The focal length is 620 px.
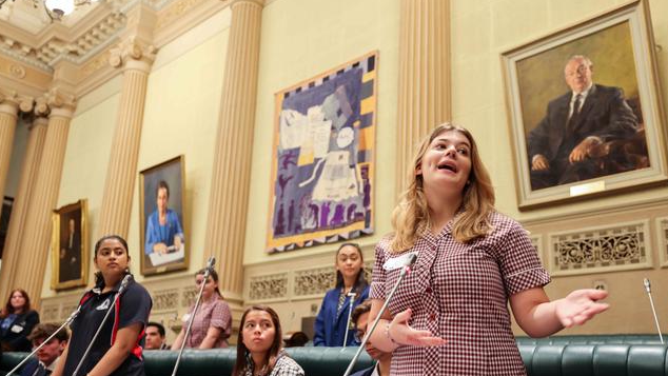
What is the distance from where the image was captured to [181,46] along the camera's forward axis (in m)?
10.4

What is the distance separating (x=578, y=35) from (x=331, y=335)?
305 cm

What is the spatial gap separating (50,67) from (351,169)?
9858 millimetres

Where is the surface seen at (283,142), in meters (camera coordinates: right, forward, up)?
(-0.63, 7.77, 0.57)

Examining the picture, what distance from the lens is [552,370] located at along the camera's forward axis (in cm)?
226

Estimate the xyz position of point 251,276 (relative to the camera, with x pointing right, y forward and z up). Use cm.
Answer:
(-103, 778, -111)

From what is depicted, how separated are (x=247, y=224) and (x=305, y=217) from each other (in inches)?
47.7

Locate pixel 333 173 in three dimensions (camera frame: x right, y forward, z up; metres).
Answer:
(-0.01, 6.95, 0.17)

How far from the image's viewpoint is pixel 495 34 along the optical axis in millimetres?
5822

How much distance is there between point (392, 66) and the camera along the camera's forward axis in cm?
675

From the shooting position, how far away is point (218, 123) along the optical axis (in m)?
8.52

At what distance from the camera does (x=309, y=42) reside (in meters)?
8.03

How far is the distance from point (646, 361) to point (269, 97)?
688 cm

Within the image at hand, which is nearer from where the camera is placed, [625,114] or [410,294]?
[410,294]

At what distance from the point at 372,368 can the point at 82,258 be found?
9397 mm

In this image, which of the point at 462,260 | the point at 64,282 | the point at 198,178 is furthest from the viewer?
the point at 64,282

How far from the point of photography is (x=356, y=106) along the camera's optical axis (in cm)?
695

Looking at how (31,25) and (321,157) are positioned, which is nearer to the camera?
(321,157)

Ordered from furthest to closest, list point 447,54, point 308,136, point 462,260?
point 308,136 → point 447,54 → point 462,260

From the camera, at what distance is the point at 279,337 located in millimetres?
3079

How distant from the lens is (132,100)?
10721mm

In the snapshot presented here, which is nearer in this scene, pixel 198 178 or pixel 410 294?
pixel 410 294

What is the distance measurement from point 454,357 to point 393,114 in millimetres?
5320
